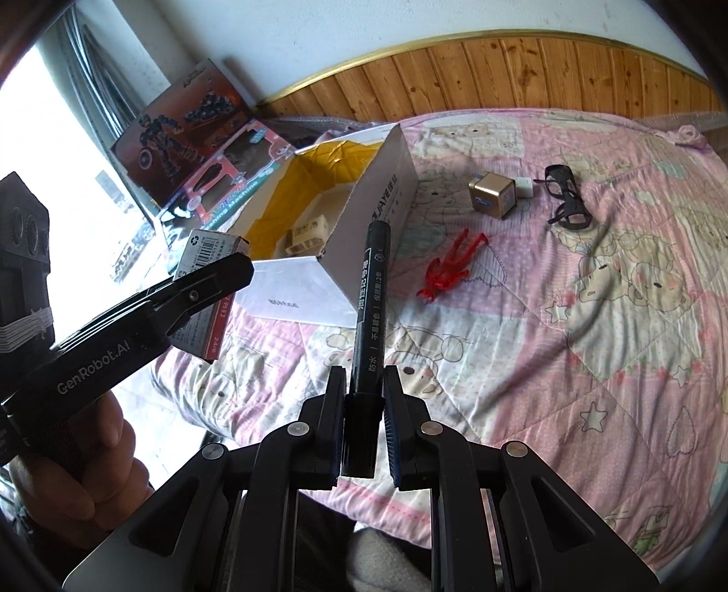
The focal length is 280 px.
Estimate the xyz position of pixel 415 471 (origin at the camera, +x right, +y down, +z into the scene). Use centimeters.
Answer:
(1.5, 4.7, 6.7)

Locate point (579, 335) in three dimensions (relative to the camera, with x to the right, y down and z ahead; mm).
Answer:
(217, 33, 215)

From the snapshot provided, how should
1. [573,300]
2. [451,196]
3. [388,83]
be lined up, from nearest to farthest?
1. [573,300]
2. [451,196]
3. [388,83]

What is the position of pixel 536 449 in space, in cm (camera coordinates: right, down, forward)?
(15.0, 12.5, 17.9)

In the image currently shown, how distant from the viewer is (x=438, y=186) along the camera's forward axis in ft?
1.44

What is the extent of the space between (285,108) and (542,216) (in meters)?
0.84

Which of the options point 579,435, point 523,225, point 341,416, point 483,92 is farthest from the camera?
point 483,92

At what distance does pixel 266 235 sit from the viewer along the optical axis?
462mm

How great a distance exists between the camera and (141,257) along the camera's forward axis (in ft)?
15.03

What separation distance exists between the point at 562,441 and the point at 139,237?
7.13 metres

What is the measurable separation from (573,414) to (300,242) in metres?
0.45

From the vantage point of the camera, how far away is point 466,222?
366 millimetres

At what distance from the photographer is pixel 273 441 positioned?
0.235 ft

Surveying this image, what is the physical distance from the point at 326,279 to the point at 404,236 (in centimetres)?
18.3

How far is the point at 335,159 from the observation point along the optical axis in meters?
0.48

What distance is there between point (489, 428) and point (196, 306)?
0.24m

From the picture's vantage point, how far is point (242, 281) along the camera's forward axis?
13.5 centimetres

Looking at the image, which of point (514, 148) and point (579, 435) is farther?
point (514, 148)

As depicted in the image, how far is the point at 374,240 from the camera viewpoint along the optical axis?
0.15m

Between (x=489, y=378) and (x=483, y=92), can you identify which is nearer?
(x=489, y=378)

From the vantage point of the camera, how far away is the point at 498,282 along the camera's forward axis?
11.53 inches

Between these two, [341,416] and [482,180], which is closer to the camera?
[341,416]

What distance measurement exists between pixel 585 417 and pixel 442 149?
0.54 meters
